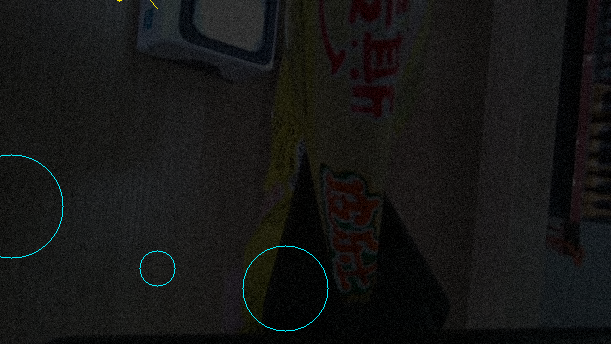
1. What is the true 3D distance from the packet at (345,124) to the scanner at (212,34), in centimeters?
26.0
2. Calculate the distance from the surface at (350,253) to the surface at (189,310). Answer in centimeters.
32.8
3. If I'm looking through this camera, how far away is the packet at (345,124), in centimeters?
5.0
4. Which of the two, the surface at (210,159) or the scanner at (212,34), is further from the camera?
surface at (210,159)
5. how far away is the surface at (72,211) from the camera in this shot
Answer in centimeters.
25.1
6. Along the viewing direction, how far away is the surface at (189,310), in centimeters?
33.1
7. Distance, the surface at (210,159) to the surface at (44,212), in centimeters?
14.7
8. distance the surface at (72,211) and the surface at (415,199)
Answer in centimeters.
39.8
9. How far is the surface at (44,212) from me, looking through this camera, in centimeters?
23.8
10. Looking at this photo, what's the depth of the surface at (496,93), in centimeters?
24.3
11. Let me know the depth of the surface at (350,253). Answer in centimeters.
6.2
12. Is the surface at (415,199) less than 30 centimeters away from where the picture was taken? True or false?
False
